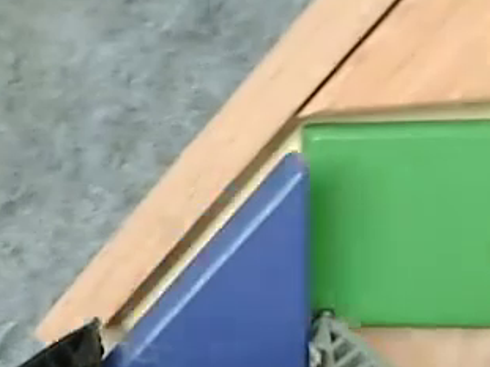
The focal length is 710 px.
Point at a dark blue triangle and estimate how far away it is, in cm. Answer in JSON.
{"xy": [213, 359], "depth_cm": 11.8}
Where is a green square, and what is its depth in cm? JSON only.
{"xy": [413, 200], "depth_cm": 12.0}
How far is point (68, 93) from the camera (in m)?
0.13
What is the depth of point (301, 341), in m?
0.12
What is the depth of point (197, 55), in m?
0.13
